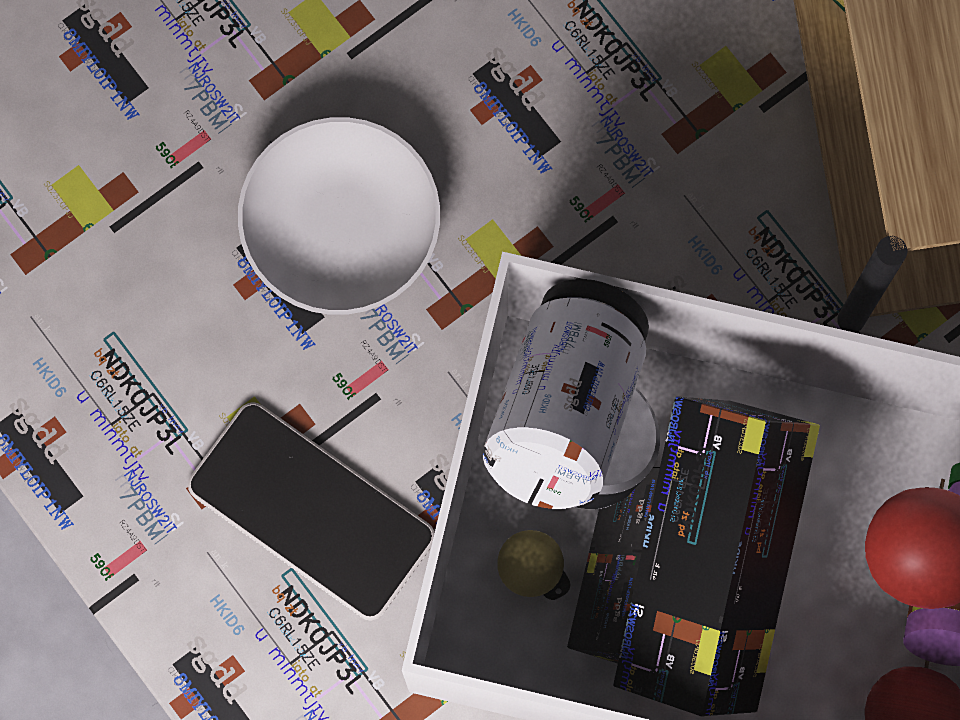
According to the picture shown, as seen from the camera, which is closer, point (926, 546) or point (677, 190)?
point (926, 546)

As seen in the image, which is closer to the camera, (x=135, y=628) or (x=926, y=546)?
(x=926, y=546)

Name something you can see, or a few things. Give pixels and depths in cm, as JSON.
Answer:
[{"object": "ball", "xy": [530, 563], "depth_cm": 195.1}, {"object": "phone", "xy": [311, 511], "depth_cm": 199.7}]

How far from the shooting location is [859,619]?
198.8 centimetres

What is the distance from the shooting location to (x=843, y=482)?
200.5 centimetres

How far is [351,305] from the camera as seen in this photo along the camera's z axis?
2.009 meters

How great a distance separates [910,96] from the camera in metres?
1.838

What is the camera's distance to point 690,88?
2.056m

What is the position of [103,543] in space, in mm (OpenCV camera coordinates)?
(-245, 119, 2002)

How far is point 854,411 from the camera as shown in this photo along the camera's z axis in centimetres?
201.3

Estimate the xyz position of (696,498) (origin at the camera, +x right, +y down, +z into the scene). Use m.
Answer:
(0.130, 0.083, 1.853)

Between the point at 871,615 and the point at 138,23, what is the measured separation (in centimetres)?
62.6

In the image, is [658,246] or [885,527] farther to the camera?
[658,246]

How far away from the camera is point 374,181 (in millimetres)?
2041

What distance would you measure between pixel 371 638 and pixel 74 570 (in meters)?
0.198

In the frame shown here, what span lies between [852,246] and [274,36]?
41.1 centimetres

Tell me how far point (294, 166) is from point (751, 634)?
1.458 ft

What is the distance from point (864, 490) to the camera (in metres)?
2.004
